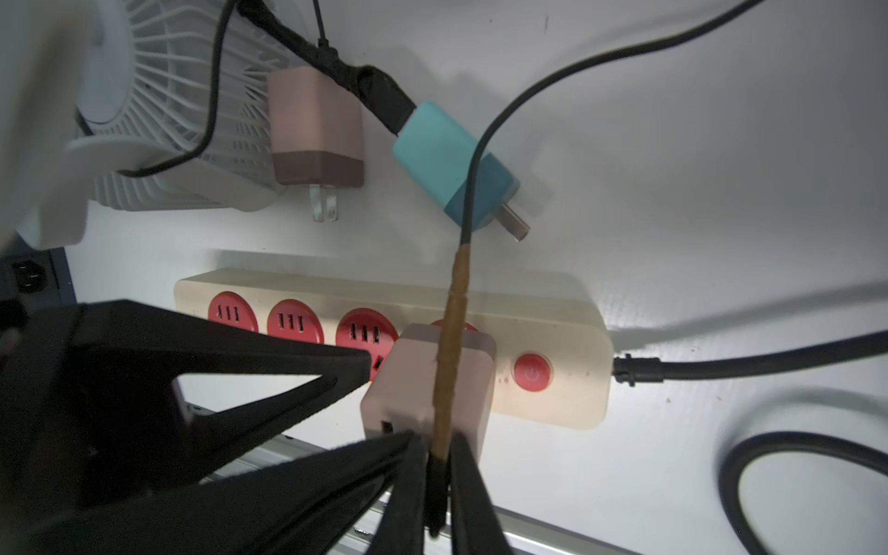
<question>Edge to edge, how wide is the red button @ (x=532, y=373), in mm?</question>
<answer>17 millimetres.</answer>
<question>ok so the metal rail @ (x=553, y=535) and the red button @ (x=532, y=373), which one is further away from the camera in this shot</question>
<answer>The metal rail.</answer>
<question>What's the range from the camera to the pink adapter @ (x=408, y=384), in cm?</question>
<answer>10.4 centimetres.</answer>
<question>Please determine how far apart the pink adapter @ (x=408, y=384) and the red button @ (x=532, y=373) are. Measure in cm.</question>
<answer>6.1 centimetres.</answer>
